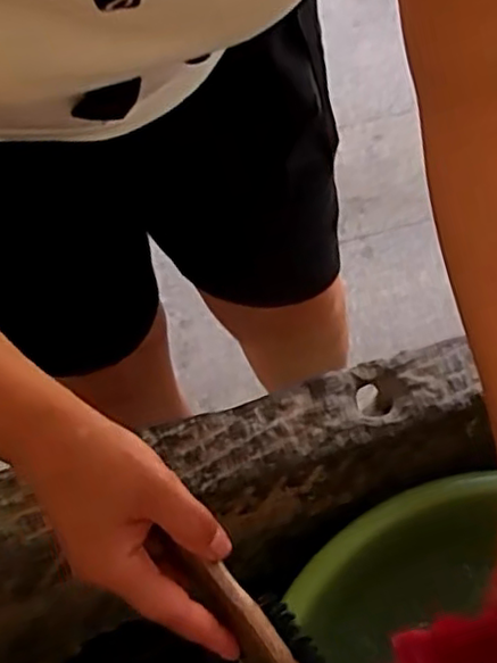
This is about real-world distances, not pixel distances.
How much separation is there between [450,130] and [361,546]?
1.019ft

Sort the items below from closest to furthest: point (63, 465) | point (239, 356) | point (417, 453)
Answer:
point (63, 465) < point (417, 453) < point (239, 356)

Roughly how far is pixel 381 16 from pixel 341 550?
54.12 inches

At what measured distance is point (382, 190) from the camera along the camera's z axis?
149.7cm

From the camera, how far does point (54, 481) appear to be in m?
0.362

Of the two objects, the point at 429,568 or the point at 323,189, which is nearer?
the point at 429,568

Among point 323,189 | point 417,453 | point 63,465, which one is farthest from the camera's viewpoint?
point 323,189

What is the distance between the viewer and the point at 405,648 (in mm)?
389

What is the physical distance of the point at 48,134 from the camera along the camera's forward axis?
501 millimetres

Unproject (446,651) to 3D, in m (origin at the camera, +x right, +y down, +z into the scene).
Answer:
(0.117, 0.190, 0.384)

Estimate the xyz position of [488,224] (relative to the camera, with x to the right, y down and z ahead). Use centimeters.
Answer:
(12.1, -5.3, 34.5)

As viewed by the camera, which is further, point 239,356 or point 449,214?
point 239,356

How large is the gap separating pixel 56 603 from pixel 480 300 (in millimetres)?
369

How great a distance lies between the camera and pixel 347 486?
0.498m

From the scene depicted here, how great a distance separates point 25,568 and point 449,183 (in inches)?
14.02

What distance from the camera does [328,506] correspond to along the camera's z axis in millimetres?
511

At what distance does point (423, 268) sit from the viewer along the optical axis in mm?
1315

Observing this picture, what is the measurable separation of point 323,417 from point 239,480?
72mm

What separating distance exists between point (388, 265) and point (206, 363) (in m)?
0.388

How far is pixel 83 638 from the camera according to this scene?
567 mm

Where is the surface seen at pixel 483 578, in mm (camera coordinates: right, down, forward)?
(188, 197, 519)

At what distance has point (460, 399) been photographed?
1.564 feet

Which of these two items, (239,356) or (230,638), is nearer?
(230,638)
